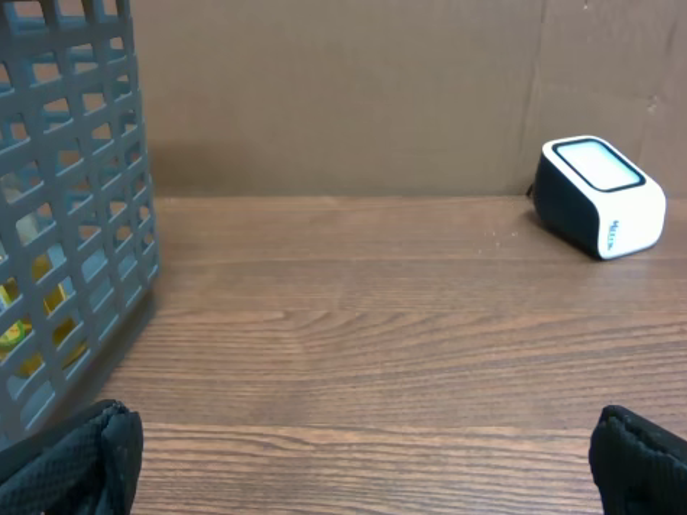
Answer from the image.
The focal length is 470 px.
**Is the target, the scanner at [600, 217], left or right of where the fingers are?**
right

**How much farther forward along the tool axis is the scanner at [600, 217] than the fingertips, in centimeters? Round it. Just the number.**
35

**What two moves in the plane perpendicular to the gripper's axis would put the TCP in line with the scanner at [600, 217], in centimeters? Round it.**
23 right, then 9 down

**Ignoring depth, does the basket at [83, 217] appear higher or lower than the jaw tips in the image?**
higher

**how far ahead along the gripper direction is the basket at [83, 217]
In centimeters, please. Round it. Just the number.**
19

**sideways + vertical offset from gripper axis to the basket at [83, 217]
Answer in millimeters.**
161 left, then 26 down

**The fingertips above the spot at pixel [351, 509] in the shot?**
yes

